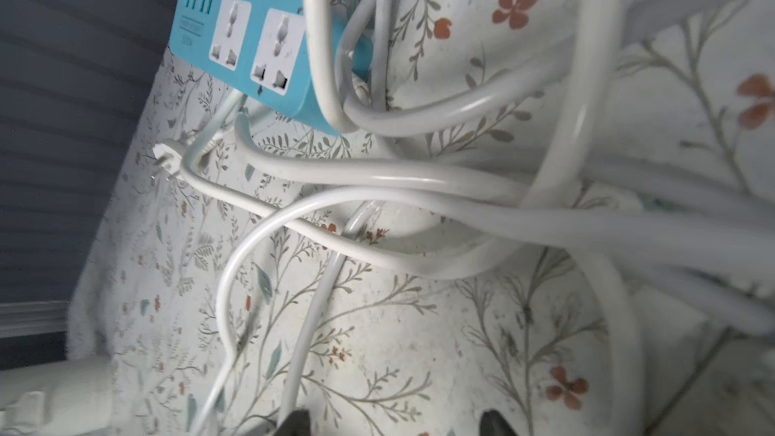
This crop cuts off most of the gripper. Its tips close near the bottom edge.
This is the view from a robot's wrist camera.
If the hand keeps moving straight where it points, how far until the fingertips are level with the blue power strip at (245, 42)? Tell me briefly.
I'd say 14.1 centimetres.
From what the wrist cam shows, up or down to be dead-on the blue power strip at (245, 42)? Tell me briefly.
The answer is up.
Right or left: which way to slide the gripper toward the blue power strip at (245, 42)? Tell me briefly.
That's left.
